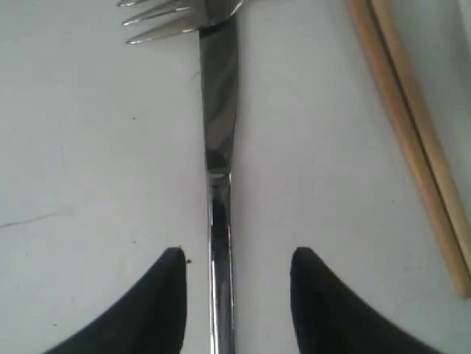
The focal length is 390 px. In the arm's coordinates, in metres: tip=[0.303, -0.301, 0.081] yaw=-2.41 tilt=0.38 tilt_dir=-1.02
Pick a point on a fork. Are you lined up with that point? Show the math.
Fork: pixel (209, 16)
Going straight down, the gripper lands at: (228, 244)
Offset right in the picture ≈ -0.010 m
Offset up in the picture ≈ 0.101 m
Picture right, in the arm's axes = (cos(yaw), sin(yaw)) = (cos(-2.41), sin(-2.41)) = (-0.744, -0.668)
Picture up, in the arm's axes = (-sin(yaw), cos(yaw)) = (0.668, -0.744)
Move = offset right × picture right + offset up × picture up = -0.010 × (-0.744, -0.668) + 0.101 × (0.668, -0.744) = (0.075, -0.068) m
Goal = tip + move = (0.303, -0.301) + (0.075, -0.068) = (0.378, -0.369) m
Distance to move = √(0.075² + (-0.068)²) = 0.101 m
Lined up (within 0.02 m)? 0.101 ≥ 0.02, so no
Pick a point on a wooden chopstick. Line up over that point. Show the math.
Wooden chopstick: pixel (362, 13)
Going straight down, the gripper lands at: (228, 244)
Offset right in the picture ≈ 0.060 m
Offset up in the picture ≈ 0.104 m
Picture right, in the arm's axes = (cos(yaw), sin(yaw)) = (cos(-2.41), sin(-2.41)) = (-0.744, -0.668)
Picture up, in the arm's axes = (-sin(yaw), cos(yaw)) = (0.668, -0.744)
Move = offset right × picture right + offset up × picture up = 0.060 × (-0.744, -0.668) + 0.104 × (0.668, -0.744) = (0.025, -0.117) m
Goal = tip + move = (0.303, -0.301) + (0.025, -0.117) = (0.328, -0.418) m
Distance to move = √(0.025² + (-0.117)²) = 0.120 m
Lined up before moving (within 0.02 m)? 0.120 ≥ 0.02, so no
